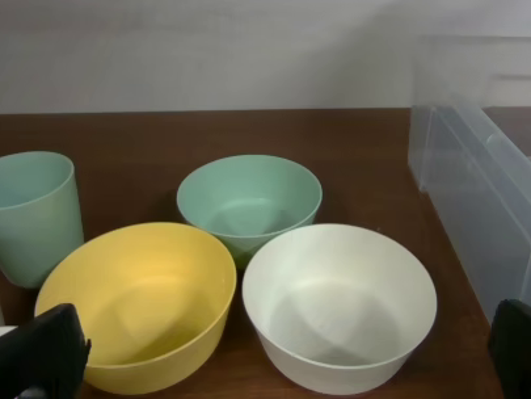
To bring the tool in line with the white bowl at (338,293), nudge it right.
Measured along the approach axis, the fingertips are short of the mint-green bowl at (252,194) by 29.4 centimeters.
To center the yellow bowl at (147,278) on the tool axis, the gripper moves 10.9 centimeters to the left and 14.1 centimeters down.
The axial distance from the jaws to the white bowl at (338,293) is 17.6 centimeters.
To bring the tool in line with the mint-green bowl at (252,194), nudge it left.
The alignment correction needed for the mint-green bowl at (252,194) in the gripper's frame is 3.9 centimeters to the left and 12.9 centimeters down.
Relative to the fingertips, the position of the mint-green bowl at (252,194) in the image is higher.
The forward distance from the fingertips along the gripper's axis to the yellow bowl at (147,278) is 18.3 centimeters.
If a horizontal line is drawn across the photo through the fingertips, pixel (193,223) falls above it.
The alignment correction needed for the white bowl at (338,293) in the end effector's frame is 3.5 centimeters to the right and 14.7 centimeters down.
